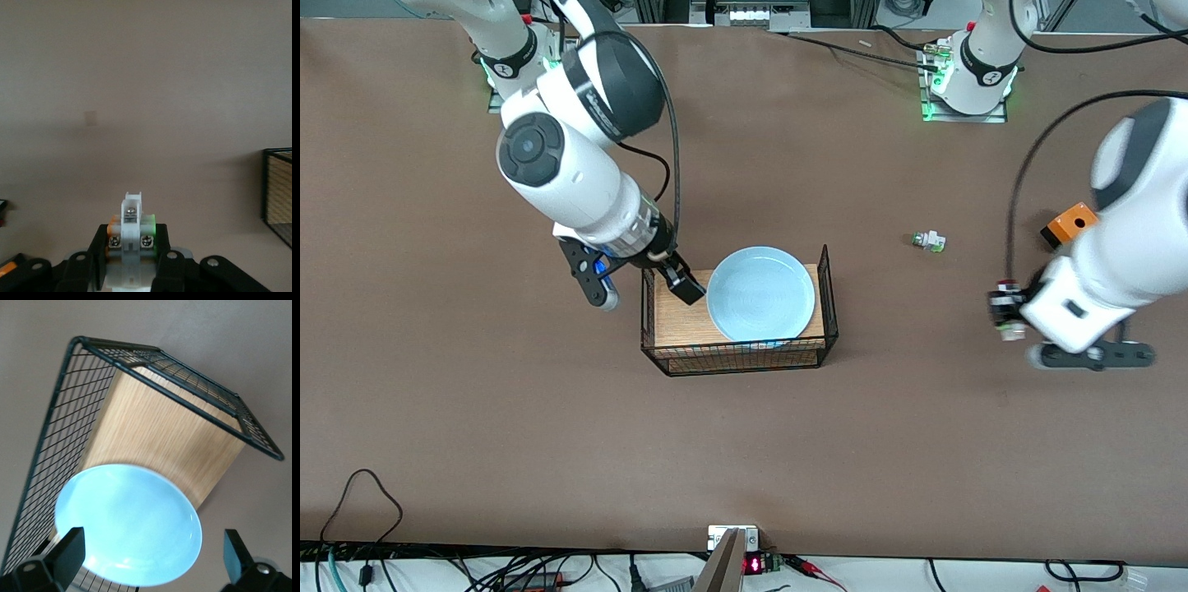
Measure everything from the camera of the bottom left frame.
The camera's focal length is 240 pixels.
What's the sideways correction so the jaws line up with the plate at (128,523)?
Left by 4.4 centimetres.
How far must the jaws travel forward to reach the level of the plate at (128,523)?
Approximately 13.5 centimetres.
